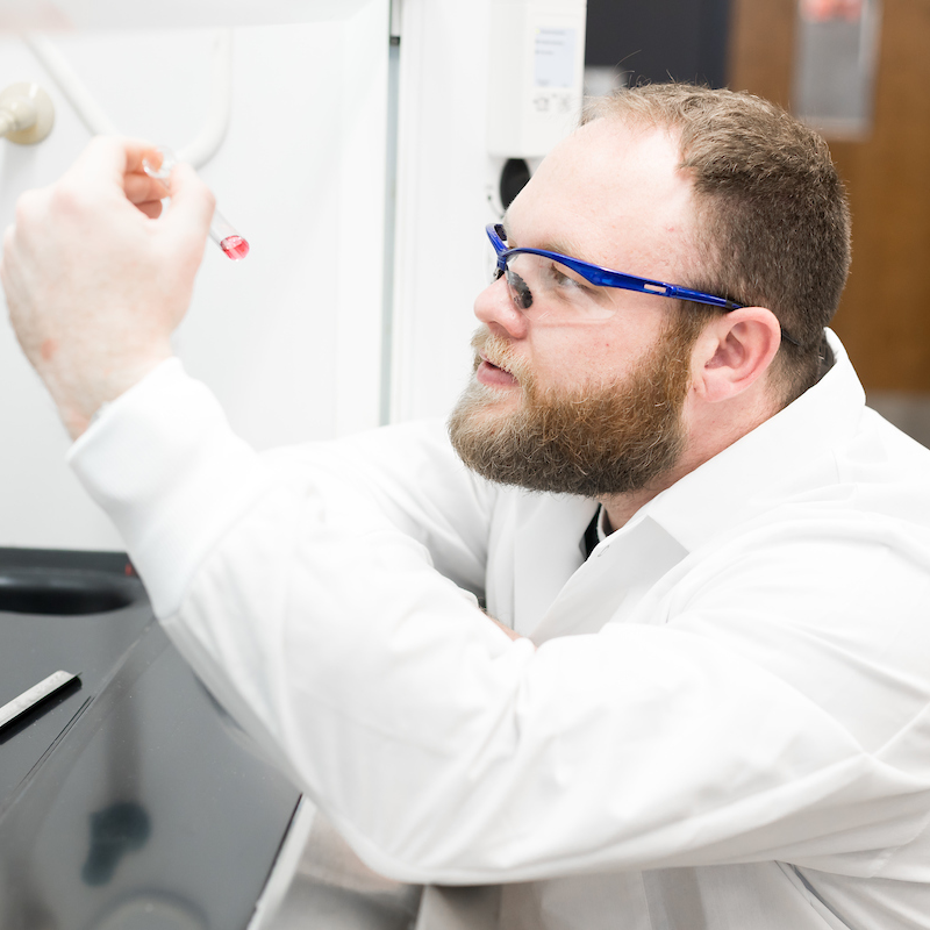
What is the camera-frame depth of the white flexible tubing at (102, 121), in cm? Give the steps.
Opposite edges: (24, 39), (232, 37)
Real span parallel to the image plane ~ 22.6 cm
Apparent span = sqrt((232 - 24)**2 + (39 - 37)**2) = 208 px
Focal length ~ 1170 px
Depth = focal length * real span / apparent span = 1170 * 22.6 / 208 = 127.1 cm
